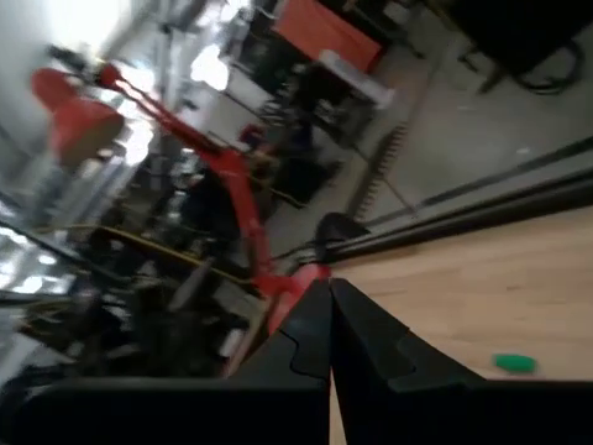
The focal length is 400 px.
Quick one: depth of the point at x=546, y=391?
0.1 ft or so.
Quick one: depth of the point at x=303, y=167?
15.1 ft or so.
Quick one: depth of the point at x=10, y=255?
12.9 ft or so.
